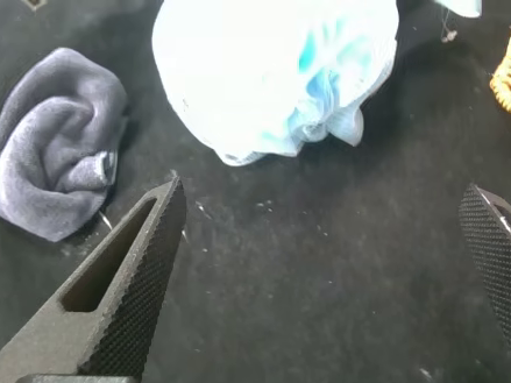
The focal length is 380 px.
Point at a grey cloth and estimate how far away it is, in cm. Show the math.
Location: (47, 170)
Edges: (17, 225), (97, 65)
Apparent size = sqrt((97 - 17)^2 + (225 - 65)^2) = 179 px
True size ≈ 12.6 cm
Depth = focal length * true size / apparent size = 380 * 12.6 / 179 = 26.7 cm
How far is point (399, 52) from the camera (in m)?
0.254
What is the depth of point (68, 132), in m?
0.269
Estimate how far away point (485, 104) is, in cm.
22.1
